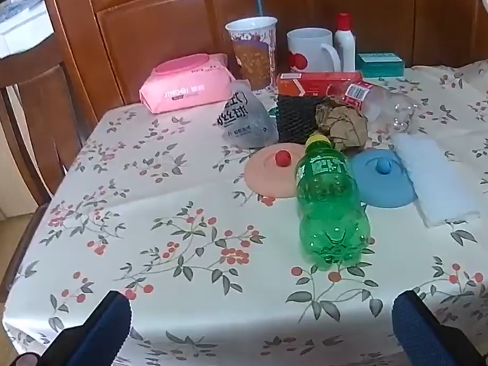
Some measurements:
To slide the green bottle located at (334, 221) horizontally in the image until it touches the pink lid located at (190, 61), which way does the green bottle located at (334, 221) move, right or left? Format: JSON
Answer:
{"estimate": "left"}
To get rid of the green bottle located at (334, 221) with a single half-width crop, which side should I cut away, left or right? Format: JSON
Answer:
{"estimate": "right"}
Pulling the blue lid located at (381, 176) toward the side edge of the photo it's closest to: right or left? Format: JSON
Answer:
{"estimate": "right"}
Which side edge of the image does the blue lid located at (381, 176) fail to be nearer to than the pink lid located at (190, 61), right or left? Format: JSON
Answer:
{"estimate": "left"}
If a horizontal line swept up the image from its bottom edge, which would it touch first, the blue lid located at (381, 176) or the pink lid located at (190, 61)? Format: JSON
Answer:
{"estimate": "the blue lid"}
